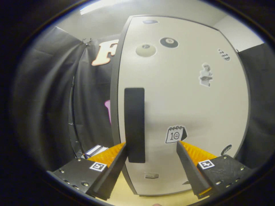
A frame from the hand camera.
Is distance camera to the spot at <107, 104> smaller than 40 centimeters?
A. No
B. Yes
A
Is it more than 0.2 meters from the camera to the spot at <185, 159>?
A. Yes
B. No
B
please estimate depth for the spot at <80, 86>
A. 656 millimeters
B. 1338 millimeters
A
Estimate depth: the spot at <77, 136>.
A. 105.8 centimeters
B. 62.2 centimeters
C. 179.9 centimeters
B
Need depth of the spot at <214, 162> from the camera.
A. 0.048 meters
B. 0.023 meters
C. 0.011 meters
A
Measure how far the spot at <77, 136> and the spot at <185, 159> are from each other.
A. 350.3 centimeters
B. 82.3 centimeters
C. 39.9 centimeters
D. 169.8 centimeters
B
